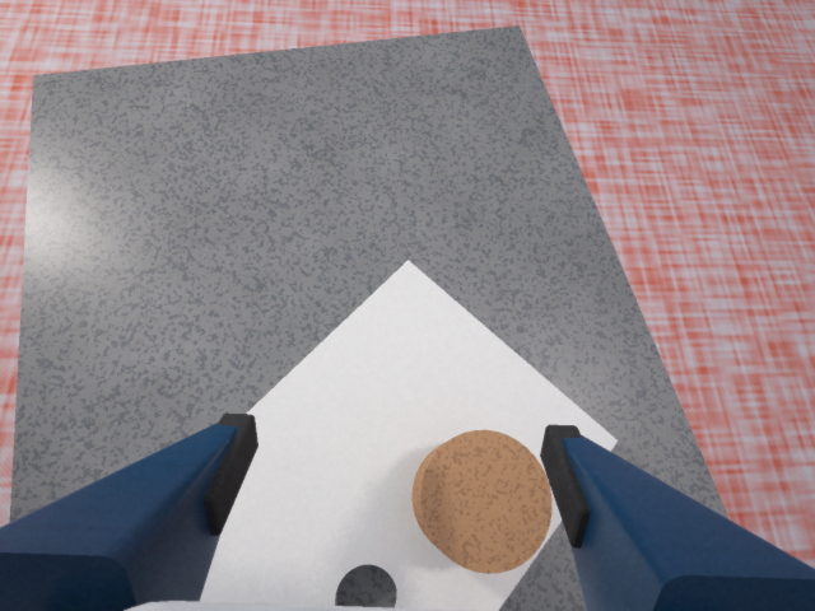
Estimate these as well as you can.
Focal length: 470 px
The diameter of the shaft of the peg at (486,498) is 47 mm.
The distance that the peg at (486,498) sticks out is 36 mm.
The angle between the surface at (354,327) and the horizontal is 0 degrees.
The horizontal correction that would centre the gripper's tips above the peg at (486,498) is 38 mm.
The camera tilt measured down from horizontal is 69 degrees.
